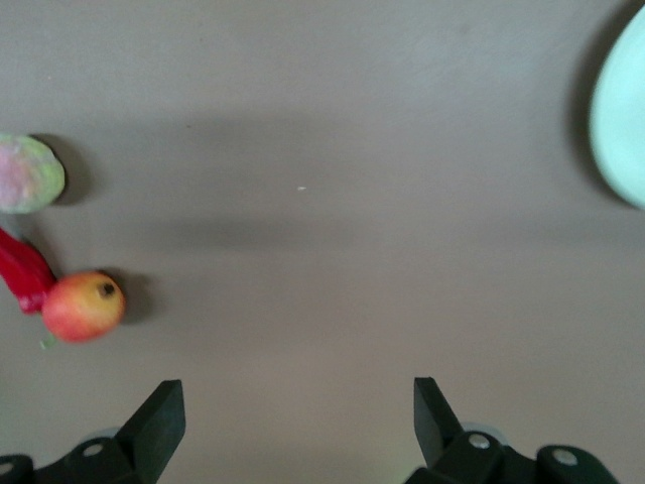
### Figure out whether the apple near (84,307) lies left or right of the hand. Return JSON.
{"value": "left"}

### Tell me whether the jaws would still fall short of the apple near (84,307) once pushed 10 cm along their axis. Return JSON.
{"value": true}

